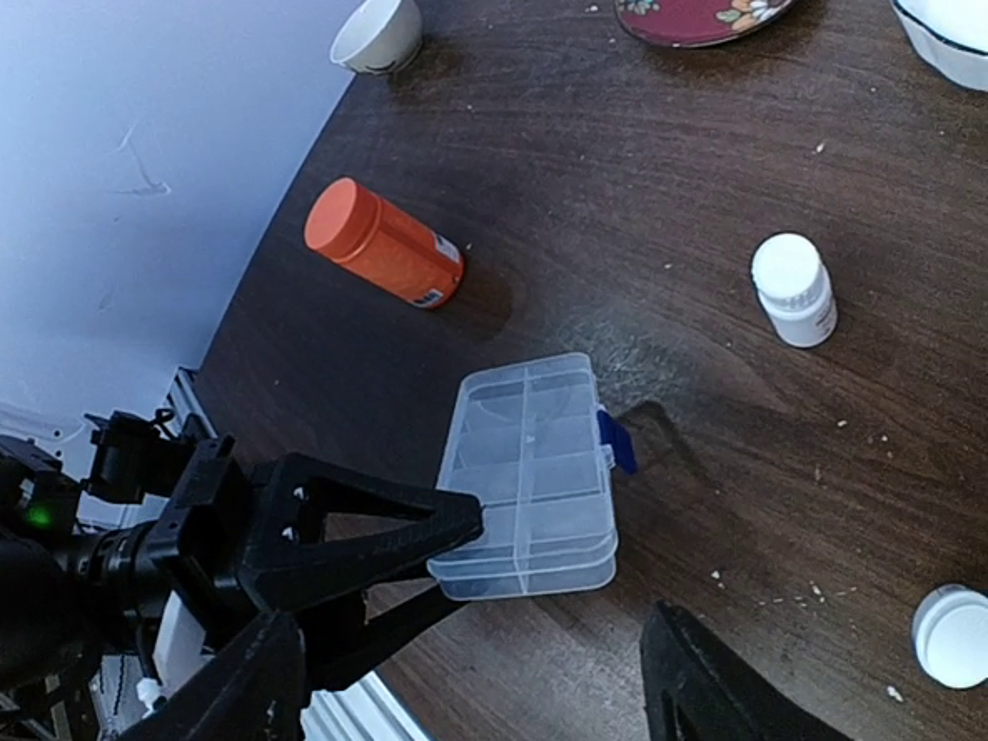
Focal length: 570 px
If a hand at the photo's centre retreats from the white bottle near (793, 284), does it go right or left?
left
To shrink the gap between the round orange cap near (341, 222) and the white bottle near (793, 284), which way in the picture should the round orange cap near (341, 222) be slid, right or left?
right
